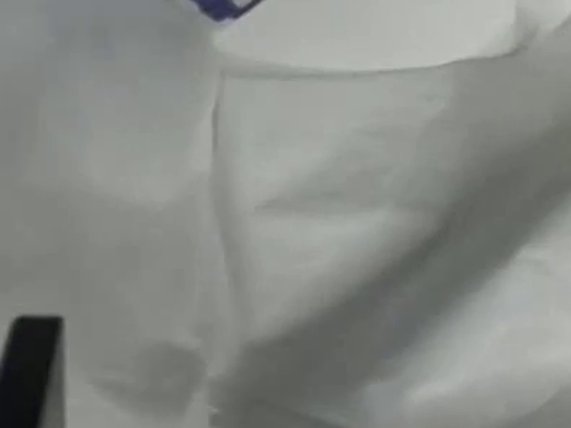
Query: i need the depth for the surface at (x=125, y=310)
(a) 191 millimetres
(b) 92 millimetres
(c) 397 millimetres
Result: a
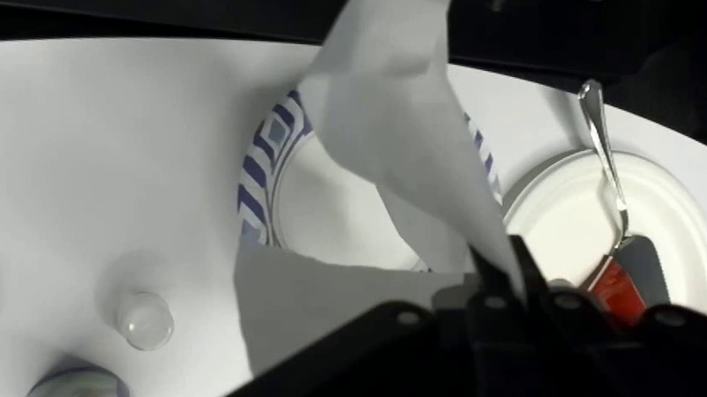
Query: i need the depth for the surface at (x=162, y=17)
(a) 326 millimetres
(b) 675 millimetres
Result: a
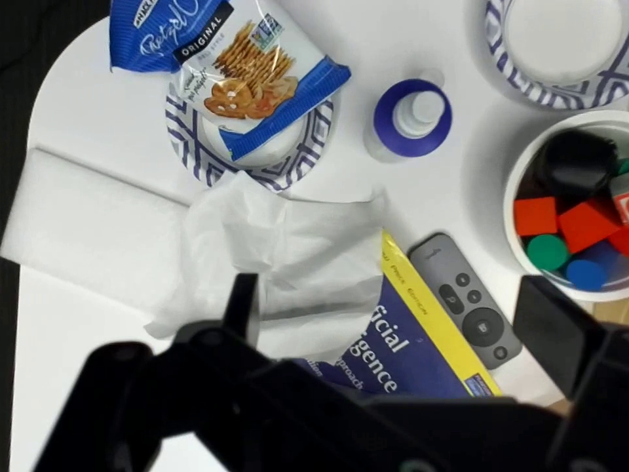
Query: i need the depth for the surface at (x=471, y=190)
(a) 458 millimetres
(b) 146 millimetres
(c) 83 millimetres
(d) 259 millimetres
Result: a
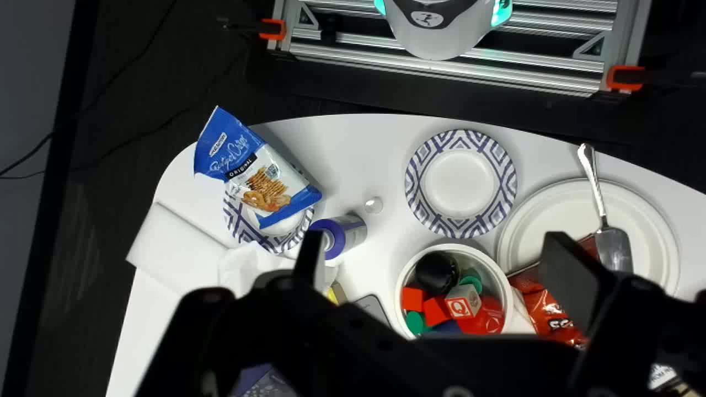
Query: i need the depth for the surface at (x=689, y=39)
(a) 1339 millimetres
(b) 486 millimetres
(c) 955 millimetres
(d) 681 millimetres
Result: b
